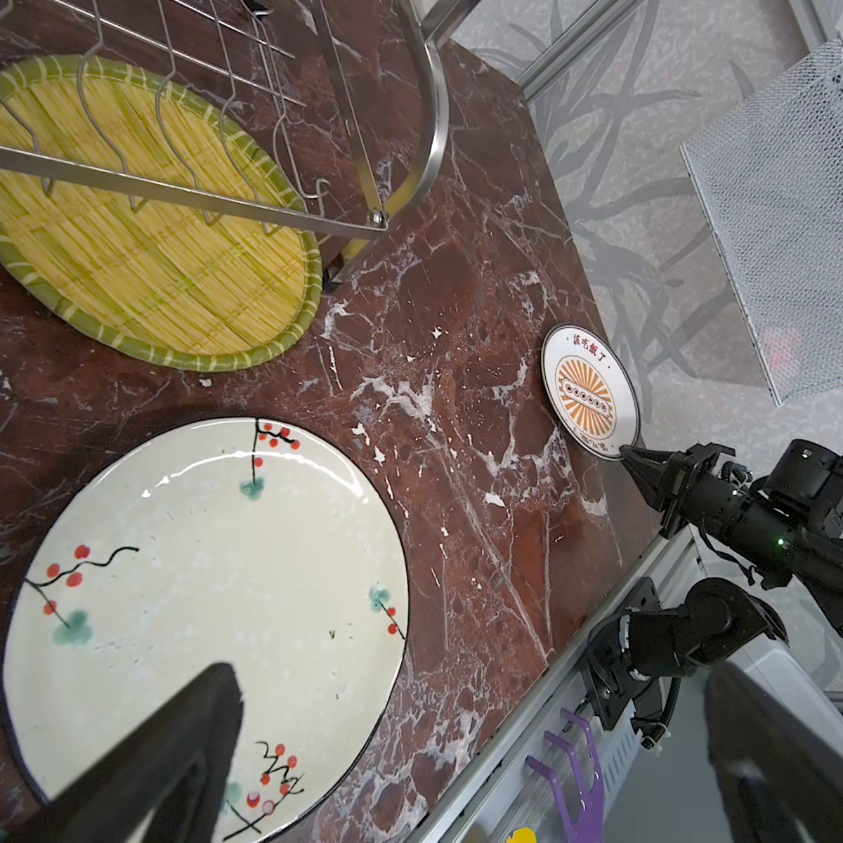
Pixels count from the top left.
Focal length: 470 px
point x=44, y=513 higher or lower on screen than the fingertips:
higher
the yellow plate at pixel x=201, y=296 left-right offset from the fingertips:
15.9 cm to the left
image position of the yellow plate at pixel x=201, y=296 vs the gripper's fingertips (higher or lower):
higher
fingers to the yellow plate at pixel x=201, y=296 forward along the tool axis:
22.6 cm
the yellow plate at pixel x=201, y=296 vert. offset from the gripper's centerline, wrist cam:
2.2 cm up
